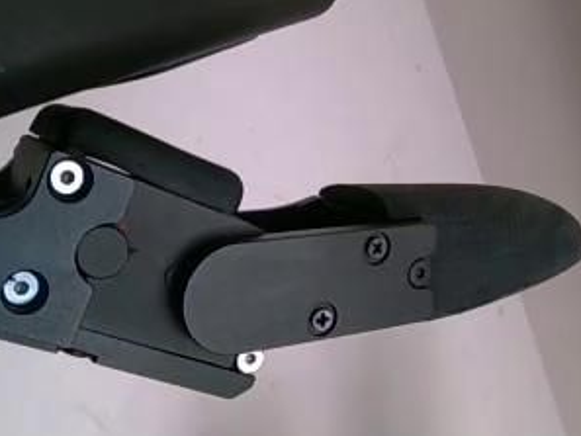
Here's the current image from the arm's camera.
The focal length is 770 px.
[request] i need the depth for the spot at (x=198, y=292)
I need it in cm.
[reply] Somewhere near 8.6cm.
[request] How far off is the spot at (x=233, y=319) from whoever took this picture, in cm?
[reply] About 8.9cm.
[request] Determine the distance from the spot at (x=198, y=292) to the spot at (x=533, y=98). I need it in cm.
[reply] It's about 43.9cm.
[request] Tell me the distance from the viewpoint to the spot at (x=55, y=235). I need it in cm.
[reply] The camera is 7.8cm from the spot at (x=55, y=235).
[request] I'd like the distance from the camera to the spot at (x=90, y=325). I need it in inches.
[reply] I'd estimate 3.3in.
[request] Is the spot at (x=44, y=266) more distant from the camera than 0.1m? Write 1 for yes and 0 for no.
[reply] 0
